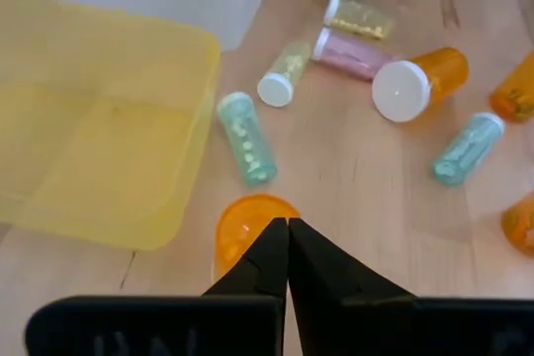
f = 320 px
width (the slim teal vial located at (467, 152)) = 25 mm.
camera depth of the slim teal vial located at (467, 152) = 240 mm.
est. length of the slim teal vial located at (467, 152) = 68 mm.
depth at the yellow bin = 243 mm.
the pink vial located at (342, 52) depth = 282 mm.
